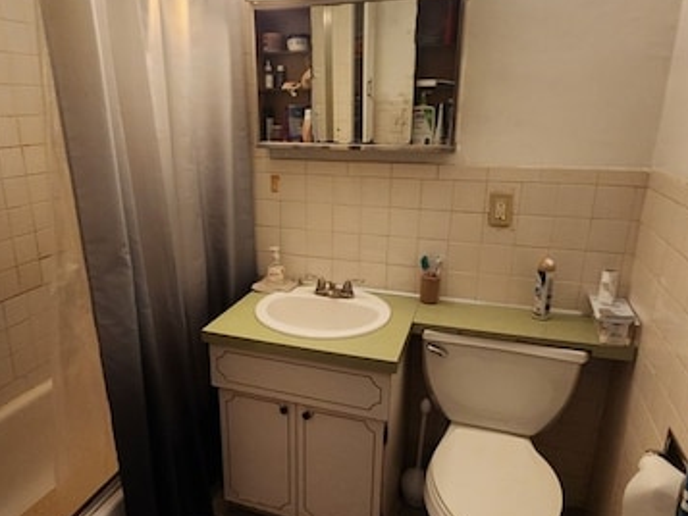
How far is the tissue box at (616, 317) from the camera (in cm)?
149.9
